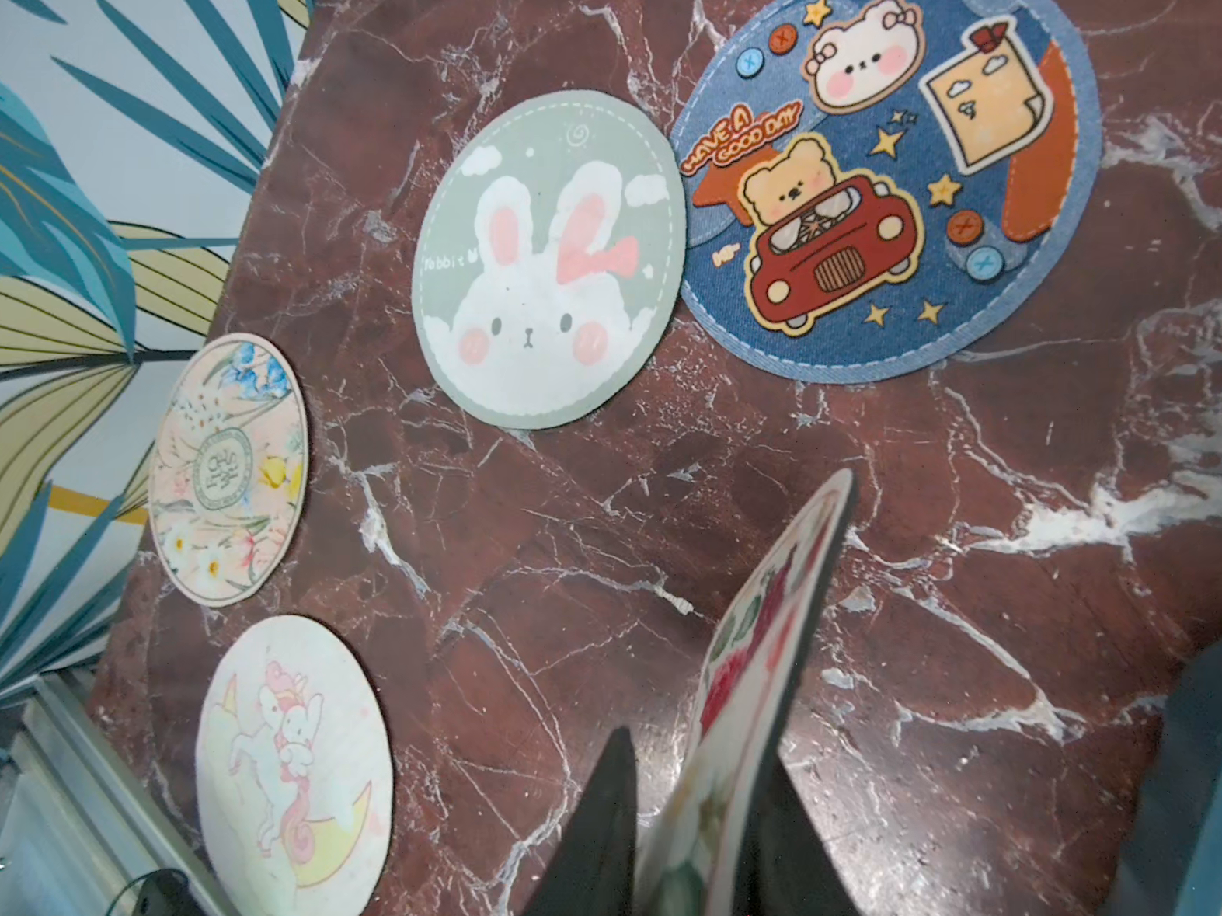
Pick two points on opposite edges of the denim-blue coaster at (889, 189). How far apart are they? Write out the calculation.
Actual span ≈ 16.9 cm
Edge pixels: (684, 189), (1090, 189)
Span in the image = 1090 − 684 = 406 px
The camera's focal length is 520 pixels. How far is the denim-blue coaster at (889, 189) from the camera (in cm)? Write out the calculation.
Distance = focal length × actual span / span in the image = 520 × 16.9 / 406 = 21.6 cm
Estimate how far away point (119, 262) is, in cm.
39.2
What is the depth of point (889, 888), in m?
0.206
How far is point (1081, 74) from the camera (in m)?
0.204
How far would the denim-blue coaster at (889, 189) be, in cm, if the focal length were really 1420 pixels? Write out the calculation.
Distance = focal length × actual span / span in the image = 1420 × 16.9 / 406 = 59.1 cm
